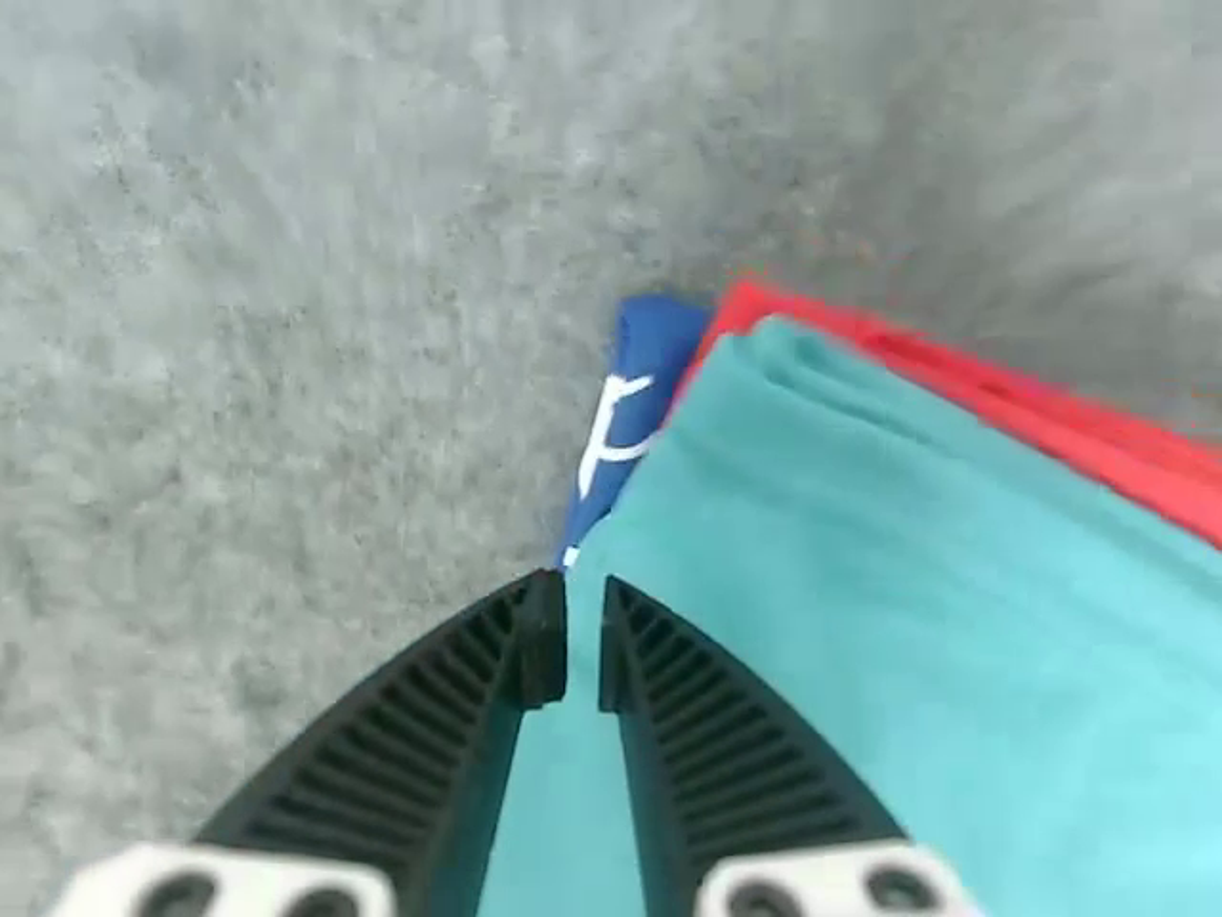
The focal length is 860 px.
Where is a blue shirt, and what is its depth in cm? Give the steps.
Location: (648, 365)
Endpoints: (593, 526), (671, 292)
Apparent size = sqrt((671 - 593)^2 + (526 - 292)^2) = 247 px
True size ≈ 5.3 cm
Distance from the camera = focal length * true size / apparent size = 860 * 5.3 / 247 = 18.5 cm
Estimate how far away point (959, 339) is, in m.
0.195
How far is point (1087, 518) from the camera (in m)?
0.151
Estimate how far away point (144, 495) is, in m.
0.182
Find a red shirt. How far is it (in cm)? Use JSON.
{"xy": [993, 392], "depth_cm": 15.0}
